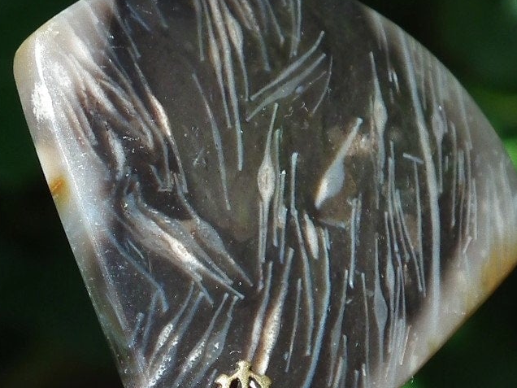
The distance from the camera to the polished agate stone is 19 centimeters.
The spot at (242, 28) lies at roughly 19 centimeters from the camera.
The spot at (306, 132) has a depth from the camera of 19 centimeters.
